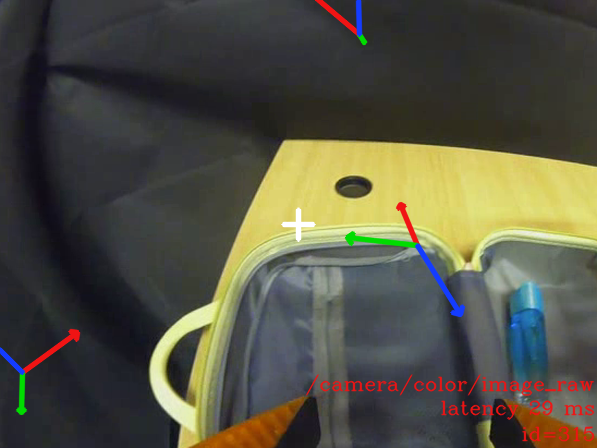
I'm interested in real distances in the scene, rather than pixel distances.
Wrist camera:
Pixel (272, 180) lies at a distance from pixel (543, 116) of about 0.480 metres.
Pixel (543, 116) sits 0.460 metres from the camera.
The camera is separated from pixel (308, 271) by 0.373 metres.
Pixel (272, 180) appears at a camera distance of 0.591 metres.
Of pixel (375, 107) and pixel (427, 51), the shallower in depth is pixel (427, 51).
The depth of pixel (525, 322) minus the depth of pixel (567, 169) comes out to -0.276 metres.
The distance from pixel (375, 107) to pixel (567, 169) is 0.440 metres.
